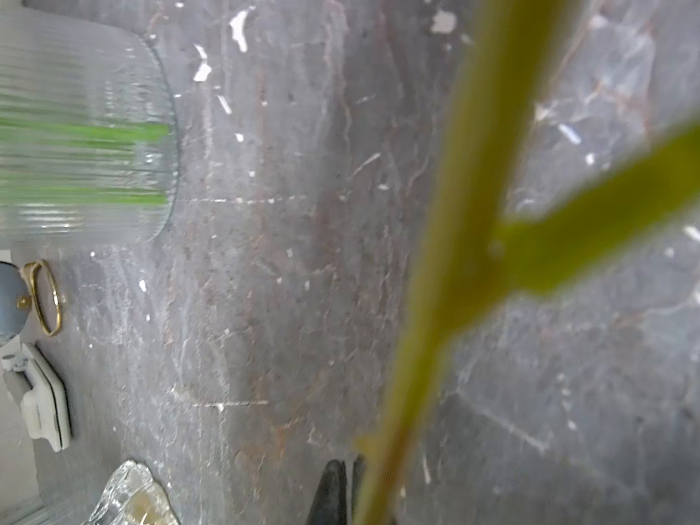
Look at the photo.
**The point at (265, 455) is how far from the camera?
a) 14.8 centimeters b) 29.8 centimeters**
a

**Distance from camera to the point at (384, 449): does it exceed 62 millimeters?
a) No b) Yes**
b

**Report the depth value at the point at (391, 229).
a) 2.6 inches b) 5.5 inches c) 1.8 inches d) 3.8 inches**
d

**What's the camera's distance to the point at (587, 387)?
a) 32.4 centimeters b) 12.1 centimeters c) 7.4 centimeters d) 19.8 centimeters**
c

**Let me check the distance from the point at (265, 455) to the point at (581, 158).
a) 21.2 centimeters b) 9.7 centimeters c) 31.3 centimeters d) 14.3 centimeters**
d

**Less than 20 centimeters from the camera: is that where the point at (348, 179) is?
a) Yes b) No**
a

